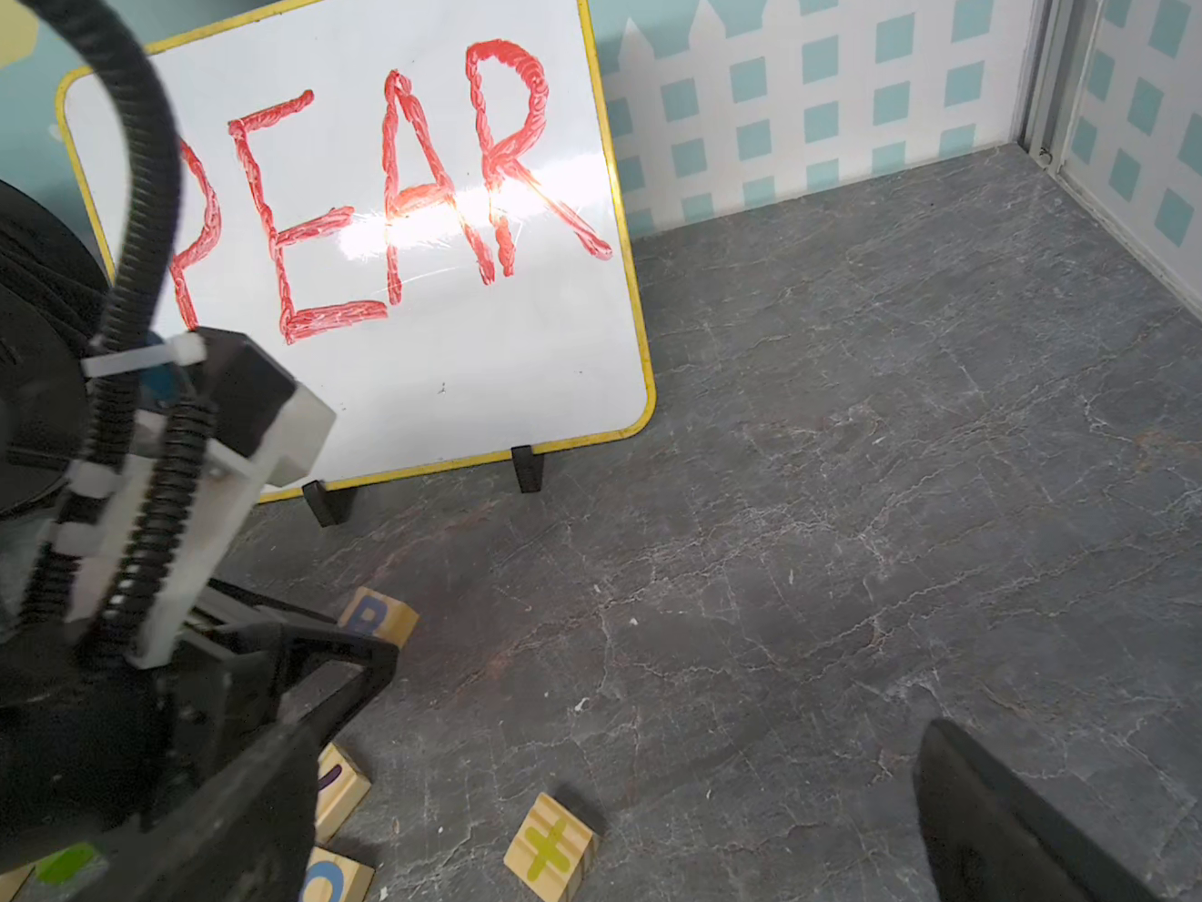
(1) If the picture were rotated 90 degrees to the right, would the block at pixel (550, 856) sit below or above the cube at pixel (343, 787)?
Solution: Below
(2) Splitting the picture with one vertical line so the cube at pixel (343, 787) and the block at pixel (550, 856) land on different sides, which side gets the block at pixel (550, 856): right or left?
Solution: Right
